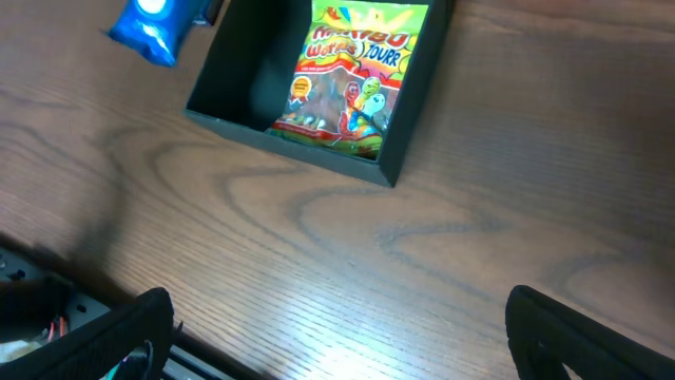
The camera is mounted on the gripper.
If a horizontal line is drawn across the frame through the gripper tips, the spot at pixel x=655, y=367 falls below it.
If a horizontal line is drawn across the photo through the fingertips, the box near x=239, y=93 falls above it.
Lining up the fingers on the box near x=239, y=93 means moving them 107 mm to the left and 9 mm up.
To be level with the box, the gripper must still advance 316 mm.
